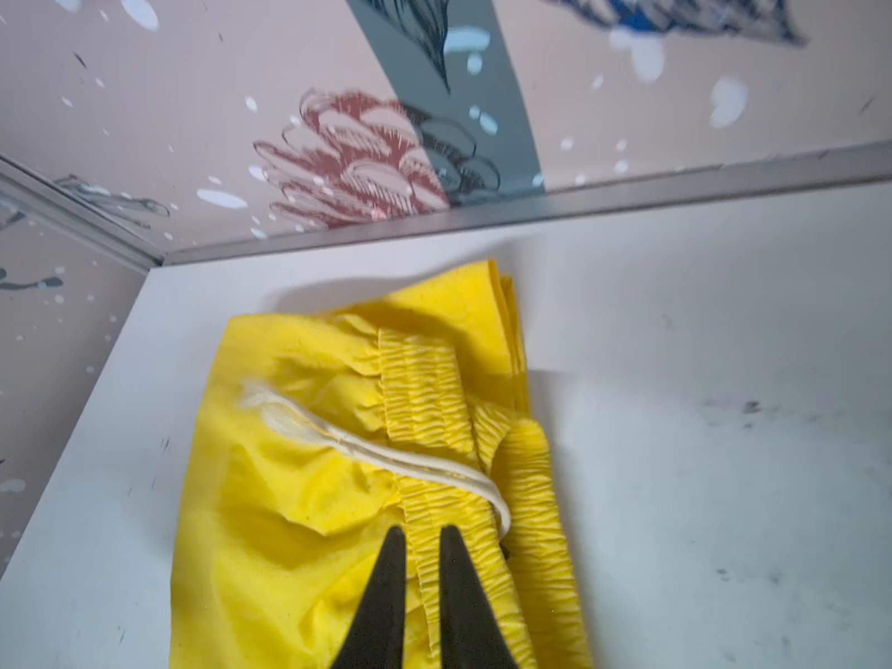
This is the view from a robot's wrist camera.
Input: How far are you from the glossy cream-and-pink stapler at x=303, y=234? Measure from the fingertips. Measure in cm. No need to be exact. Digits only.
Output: no glossy cream-and-pink stapler in view
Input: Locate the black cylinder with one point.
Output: not in the image
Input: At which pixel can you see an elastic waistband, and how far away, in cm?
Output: x=427, y=406, 21 centimeters
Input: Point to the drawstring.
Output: x=381, y=455
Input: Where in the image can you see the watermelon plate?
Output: not in this picture
